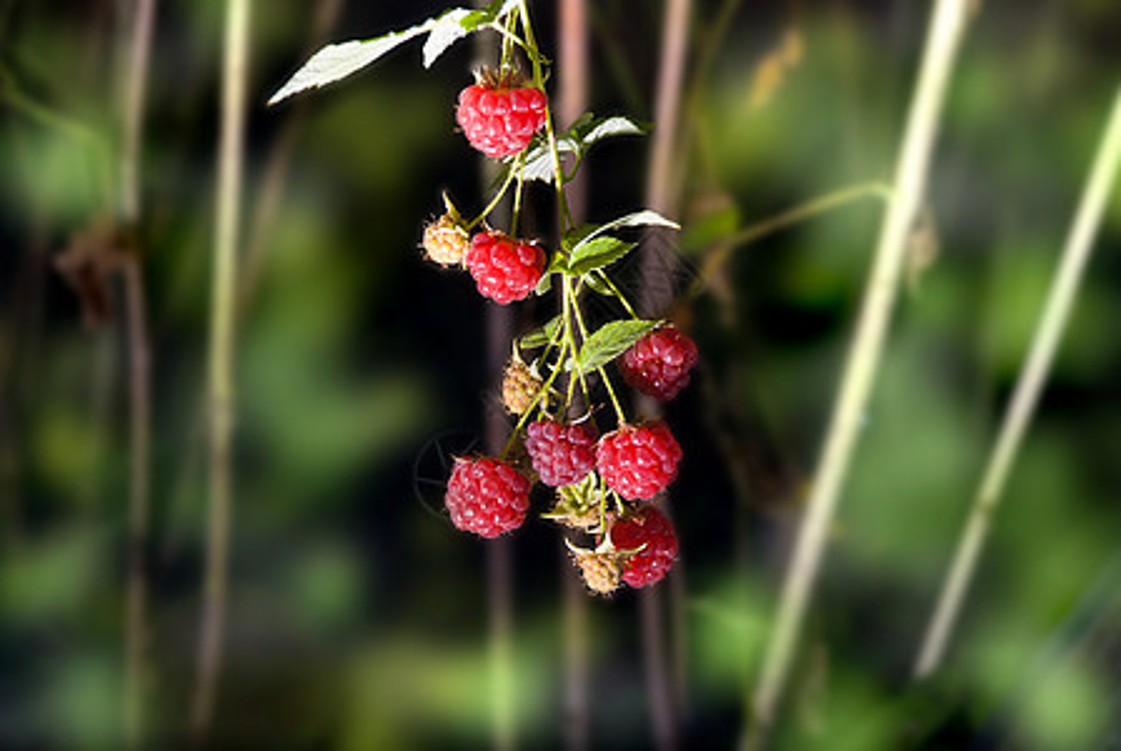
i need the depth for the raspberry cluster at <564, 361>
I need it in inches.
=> 14.2 inches
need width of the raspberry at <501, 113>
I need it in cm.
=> 1.7 centimeters
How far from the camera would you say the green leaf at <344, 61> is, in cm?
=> 35.1 centimeters
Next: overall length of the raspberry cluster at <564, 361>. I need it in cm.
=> 11.3 centimeters
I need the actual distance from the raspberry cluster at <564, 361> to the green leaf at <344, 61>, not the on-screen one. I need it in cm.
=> 7.2 centimeters
